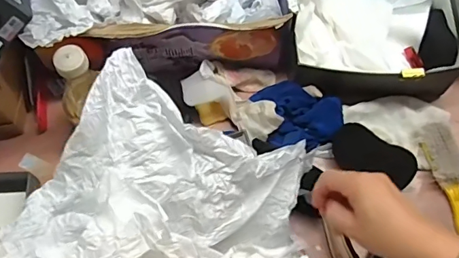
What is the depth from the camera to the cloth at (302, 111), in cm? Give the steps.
Edge pixels: (249, 100), (340, 100)
Physical span across the view ~ 14.2 cm
Apparent span = 340 - 249 = 91 px
Focal length ~ 460 px
Depth = focal length * physical span / apparent span = 460 * 14.2 / 91 = 71.8 cm
